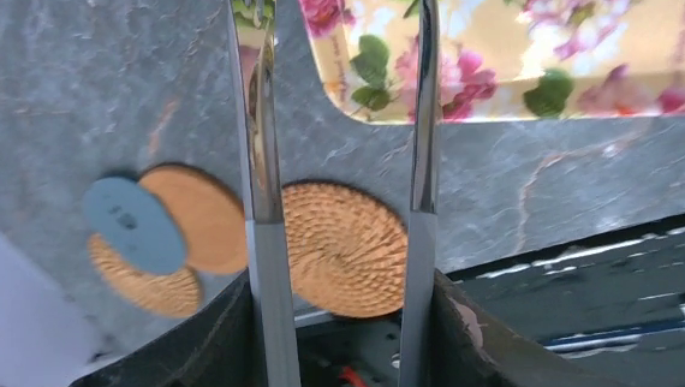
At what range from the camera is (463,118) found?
0.222 m

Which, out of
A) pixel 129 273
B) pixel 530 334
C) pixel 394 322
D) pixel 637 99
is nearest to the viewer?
pixel 637 99

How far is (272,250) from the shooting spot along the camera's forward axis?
11.7cm

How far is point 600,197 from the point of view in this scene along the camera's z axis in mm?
240

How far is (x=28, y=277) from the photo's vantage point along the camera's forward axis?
550 mm

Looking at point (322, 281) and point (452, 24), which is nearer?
point (452, 24)

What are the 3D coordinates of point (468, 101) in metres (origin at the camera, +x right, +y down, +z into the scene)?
(0.054, -0.039, 0.225)

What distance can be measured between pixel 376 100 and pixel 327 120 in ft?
0.119

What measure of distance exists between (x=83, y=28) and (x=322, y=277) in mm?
200

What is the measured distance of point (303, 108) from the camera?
271 millimetres

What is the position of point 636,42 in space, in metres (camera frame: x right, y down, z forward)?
(0.110, -0.057, 0.195)

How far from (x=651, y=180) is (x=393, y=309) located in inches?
6.55

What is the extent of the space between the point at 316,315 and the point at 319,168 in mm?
130

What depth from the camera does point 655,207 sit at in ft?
0.767

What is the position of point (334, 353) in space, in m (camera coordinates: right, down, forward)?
(-0.006, 0.117, 0.373)

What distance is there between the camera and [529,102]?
214mm

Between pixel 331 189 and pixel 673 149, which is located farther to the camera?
pixel 331 189

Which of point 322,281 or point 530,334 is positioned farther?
point 322,281

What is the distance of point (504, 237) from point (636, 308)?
0.260 feet

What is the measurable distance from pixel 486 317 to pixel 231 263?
0.910ft

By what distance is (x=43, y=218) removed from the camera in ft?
1.393

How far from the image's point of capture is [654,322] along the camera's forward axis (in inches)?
10.64

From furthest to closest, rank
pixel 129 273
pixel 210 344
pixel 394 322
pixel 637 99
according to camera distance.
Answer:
pixel 129 273 → pixel 394 322 → pixel 637 99 → pixel 210 344
